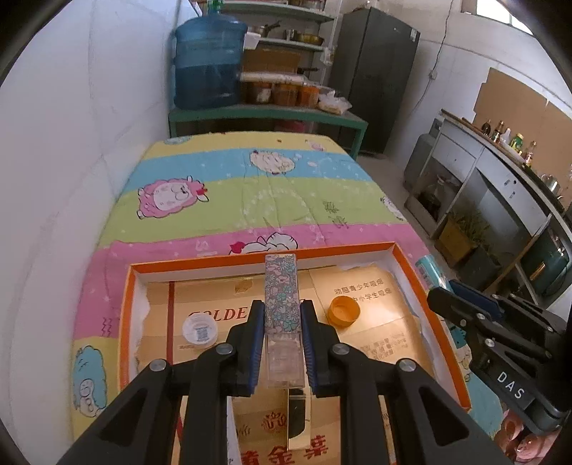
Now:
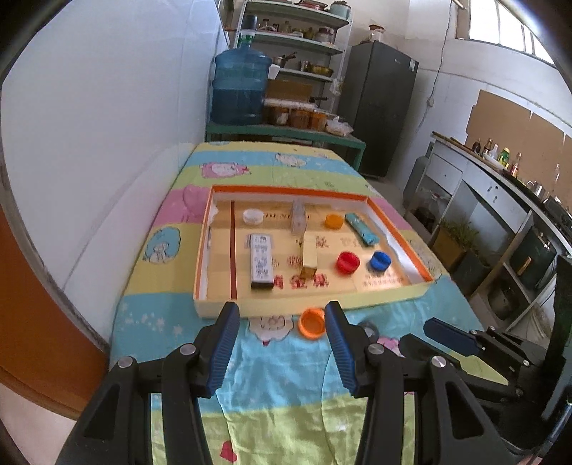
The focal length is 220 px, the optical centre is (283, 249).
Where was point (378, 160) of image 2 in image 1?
[375, 137]
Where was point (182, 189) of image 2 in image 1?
[107, 250]
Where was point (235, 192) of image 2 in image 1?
[170, 271]
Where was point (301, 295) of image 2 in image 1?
out of view
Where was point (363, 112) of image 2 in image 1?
[358, 84]
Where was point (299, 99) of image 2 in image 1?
[284, 71]
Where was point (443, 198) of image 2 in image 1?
[450, 183]
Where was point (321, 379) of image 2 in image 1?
out of view
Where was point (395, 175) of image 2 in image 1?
[394, 152]
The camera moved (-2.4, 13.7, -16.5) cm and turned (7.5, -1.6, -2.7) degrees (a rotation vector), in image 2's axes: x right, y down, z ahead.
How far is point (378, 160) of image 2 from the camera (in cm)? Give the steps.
Match in image 1: (375, 137)
Lens distortion: too large to triangulate
Depth by eye ≈ 203.7 cm
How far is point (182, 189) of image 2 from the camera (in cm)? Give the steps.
Match in image 1: (107, 250)
Lens distortion: too large to triangulate
Depth by eye ≈ 38.8 cm
